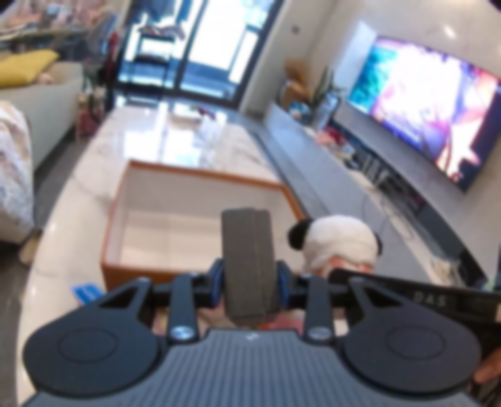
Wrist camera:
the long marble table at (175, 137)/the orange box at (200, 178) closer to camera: the orange box
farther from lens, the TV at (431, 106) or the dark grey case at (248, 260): the TV
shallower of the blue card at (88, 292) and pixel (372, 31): the blue card at (88, 292)
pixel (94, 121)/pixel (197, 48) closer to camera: pixel (94, 121)
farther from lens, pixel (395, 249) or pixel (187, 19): pixel (187, 19)
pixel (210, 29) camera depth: 216.9 centimetres
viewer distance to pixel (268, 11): 209.1 centimetres
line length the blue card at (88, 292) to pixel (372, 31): 245.2 centimetres
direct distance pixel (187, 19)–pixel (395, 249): 318.4 centimetres
